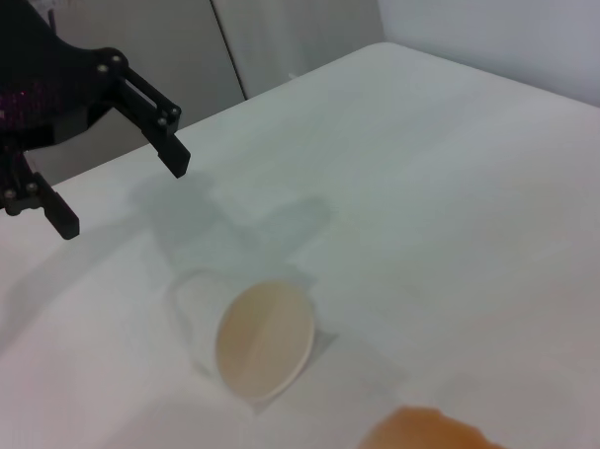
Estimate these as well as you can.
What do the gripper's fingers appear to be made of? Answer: Black plastic or metal
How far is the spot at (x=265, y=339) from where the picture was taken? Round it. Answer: About 0.40 m.
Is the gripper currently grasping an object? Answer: No, it is not.
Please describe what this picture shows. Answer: A black robotic gripper is positioned above a white surface on which there is a pale, round, cup-like object, with part of an orange object visible at the bottom edge.
